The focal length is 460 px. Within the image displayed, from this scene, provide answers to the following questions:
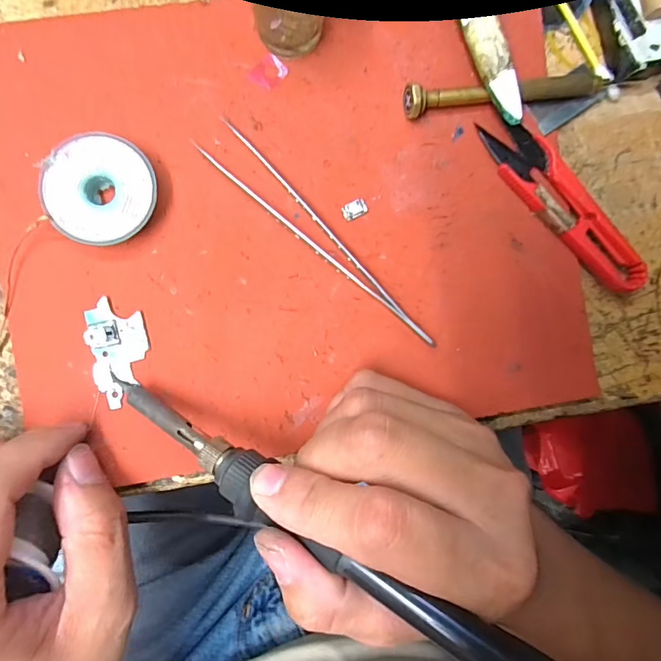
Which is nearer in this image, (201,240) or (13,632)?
(13,632)

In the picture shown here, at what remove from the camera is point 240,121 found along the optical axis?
0.661 ft

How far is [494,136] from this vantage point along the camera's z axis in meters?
0.208

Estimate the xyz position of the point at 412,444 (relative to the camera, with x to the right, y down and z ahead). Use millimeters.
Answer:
(26, 36, 145)

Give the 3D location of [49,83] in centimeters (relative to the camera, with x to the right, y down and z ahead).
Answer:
(-12.0, -10.5, 19.4)

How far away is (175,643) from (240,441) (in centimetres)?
21.6

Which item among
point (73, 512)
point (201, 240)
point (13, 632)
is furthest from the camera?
point (201, 240)

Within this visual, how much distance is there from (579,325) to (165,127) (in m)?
0.207

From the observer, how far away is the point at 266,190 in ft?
0.663

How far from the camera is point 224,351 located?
20.2cm

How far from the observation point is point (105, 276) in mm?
197

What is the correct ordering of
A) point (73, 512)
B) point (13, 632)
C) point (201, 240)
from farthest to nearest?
point (201, 240), point (73, 512), point (13, 632)

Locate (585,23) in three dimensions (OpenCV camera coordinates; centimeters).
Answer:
(12.1, -14.5, 21.6)

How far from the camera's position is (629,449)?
2.018 ft

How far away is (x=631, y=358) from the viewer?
8.67 inches

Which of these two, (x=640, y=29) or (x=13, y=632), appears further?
(x=640, y=29)

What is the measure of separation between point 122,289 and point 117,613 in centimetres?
12.9

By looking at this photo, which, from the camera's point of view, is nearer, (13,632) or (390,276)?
(13,632)

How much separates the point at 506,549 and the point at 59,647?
0.159m

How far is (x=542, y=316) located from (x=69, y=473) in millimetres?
212

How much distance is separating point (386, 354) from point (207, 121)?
0.130 meters

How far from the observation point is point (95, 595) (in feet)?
0.559

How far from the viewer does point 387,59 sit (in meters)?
0.205
